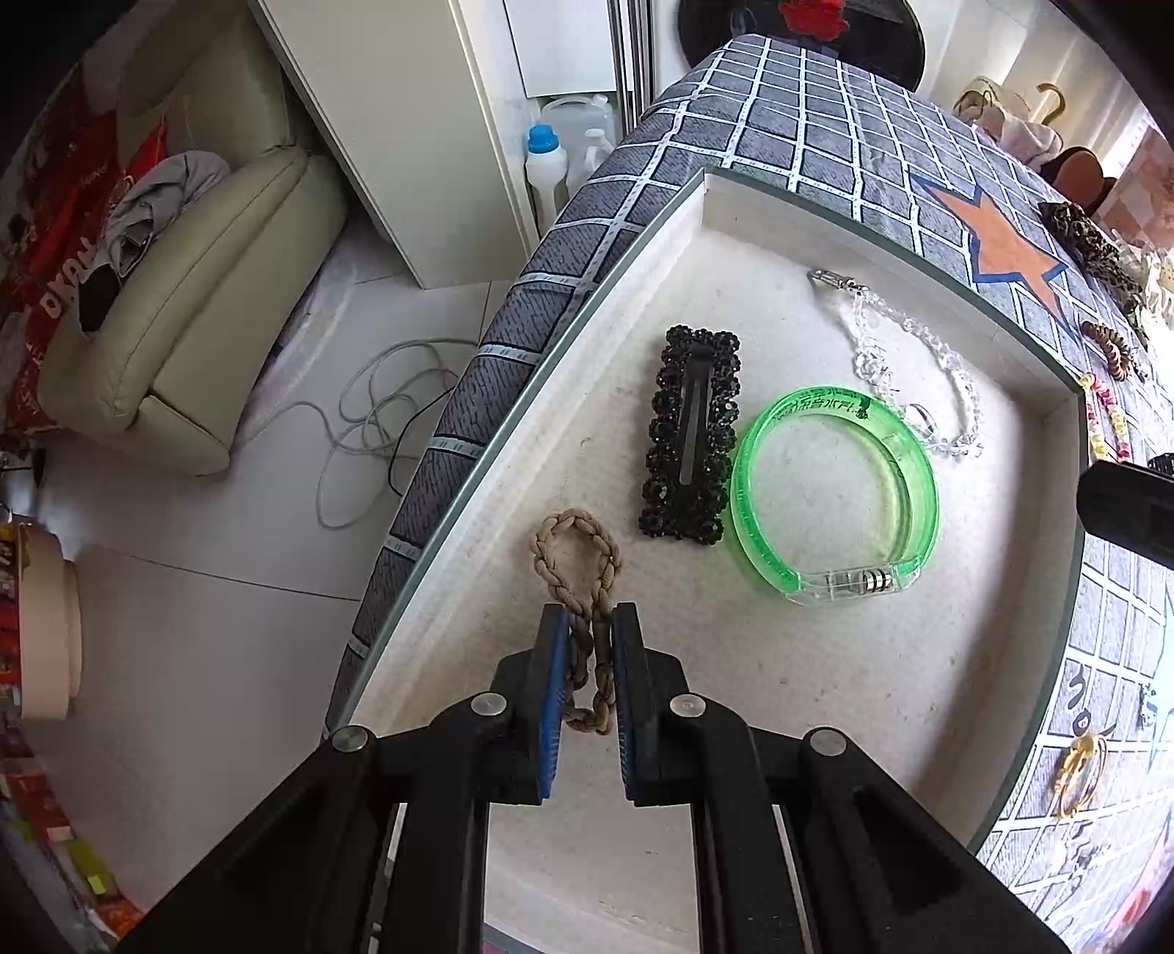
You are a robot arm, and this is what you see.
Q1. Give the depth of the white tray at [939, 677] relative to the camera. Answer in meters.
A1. 0.121 m

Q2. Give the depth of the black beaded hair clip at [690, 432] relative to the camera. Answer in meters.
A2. 0.147 m

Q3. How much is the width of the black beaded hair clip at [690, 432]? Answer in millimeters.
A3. 29 mm

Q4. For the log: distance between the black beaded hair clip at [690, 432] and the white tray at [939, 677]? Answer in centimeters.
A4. 13.2 cm

